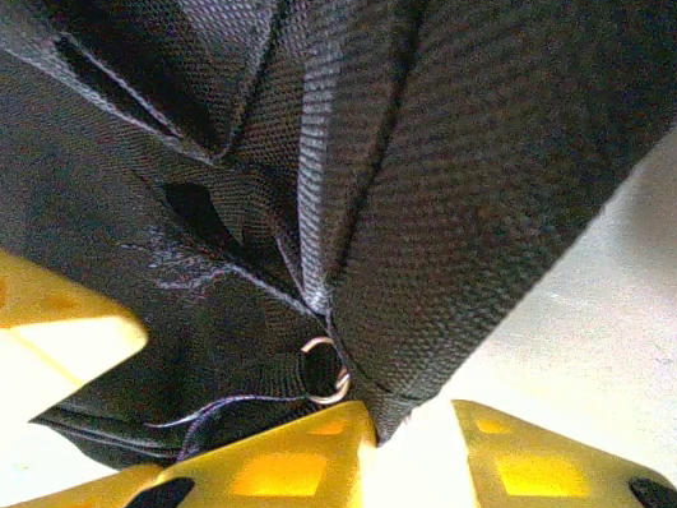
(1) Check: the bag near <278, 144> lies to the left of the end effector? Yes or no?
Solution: yes
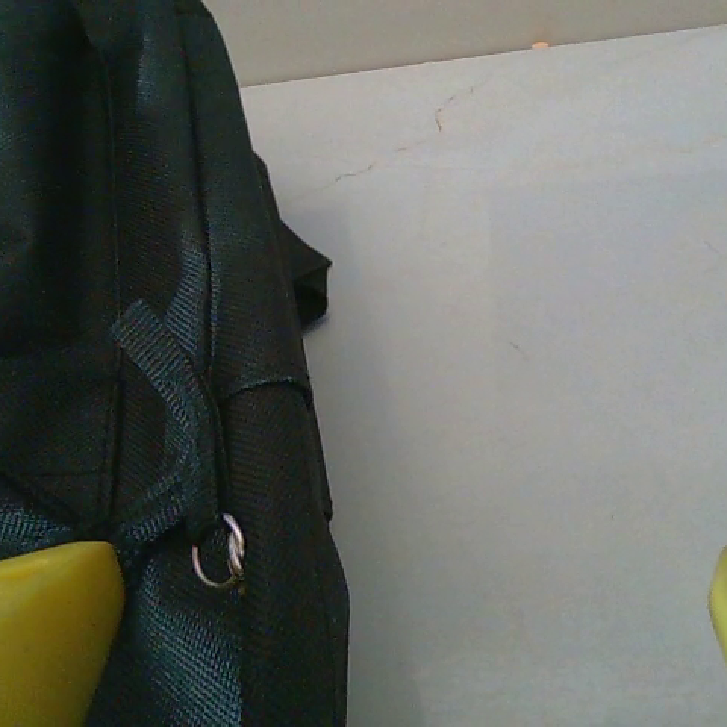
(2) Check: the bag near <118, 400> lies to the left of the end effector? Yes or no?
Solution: yes
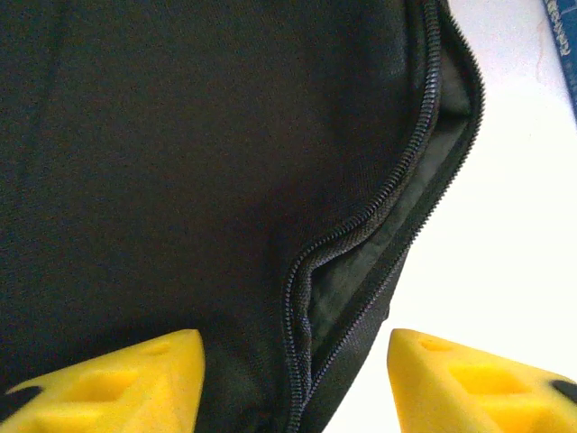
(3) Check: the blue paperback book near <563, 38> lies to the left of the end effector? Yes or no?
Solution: no
